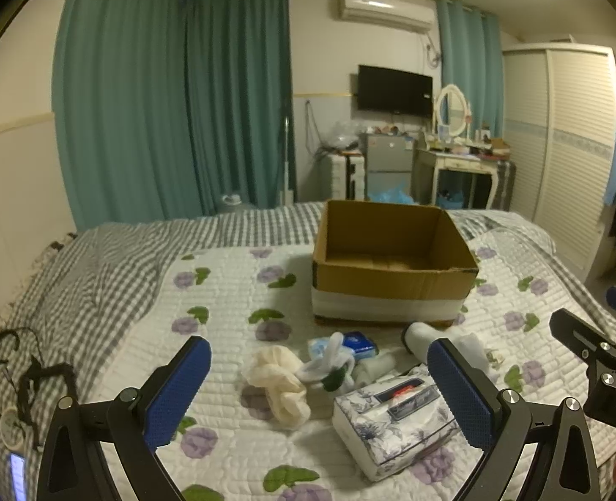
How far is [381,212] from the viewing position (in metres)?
0.45

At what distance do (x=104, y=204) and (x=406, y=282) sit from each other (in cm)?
127.9

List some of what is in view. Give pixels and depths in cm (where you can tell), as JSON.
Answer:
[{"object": "phone", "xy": [20, 489]}, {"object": "pale sock", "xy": [422, 337], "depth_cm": 26.9}, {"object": "blue tissue pack", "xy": [358, 345], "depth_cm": 29.2}, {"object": "white-and-green soft toy", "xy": [331, 364], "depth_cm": 24.1}, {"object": "checked sheet", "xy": [88, 277]}, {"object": "floral tissue pack", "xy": [398, 421], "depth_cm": 16.8}]

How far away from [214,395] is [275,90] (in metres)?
2.33

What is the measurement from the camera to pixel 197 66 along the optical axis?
1714 mm

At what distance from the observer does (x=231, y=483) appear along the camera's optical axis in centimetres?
16.3

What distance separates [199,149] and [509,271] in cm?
232.1

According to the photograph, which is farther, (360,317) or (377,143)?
(377,143)

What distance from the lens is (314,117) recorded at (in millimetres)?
2054

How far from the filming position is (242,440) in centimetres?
21.7

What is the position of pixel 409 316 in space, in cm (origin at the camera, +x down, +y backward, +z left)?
(8.8, -32.5, -13.7)

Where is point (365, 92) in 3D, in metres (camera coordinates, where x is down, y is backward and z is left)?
(-1.359, -1.911, -0.476)

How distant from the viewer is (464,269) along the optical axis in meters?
0.28

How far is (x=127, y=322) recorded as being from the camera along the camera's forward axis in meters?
0.32

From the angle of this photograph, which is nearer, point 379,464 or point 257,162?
point 379,464

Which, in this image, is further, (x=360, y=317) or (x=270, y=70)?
(x=270, y=70)

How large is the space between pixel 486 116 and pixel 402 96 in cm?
102.4

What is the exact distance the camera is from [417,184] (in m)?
2.17
